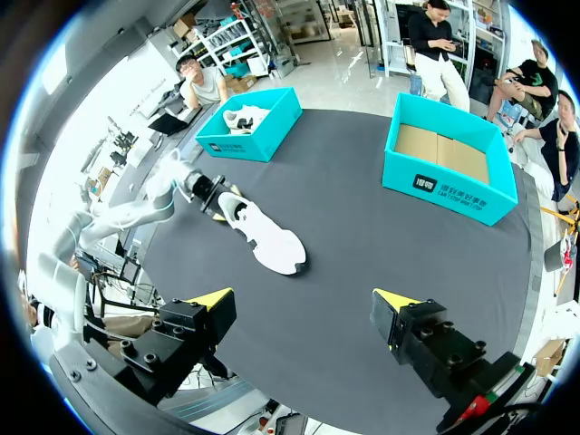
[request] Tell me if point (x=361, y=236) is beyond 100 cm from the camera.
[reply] No.
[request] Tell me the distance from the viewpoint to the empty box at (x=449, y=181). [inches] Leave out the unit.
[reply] 13.0
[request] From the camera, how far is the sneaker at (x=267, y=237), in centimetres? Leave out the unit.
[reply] 47.2
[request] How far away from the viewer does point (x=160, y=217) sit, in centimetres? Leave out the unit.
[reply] 55.8
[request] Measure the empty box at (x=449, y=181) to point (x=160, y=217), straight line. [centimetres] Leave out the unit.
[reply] 88.8
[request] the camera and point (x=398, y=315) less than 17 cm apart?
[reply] Yes.
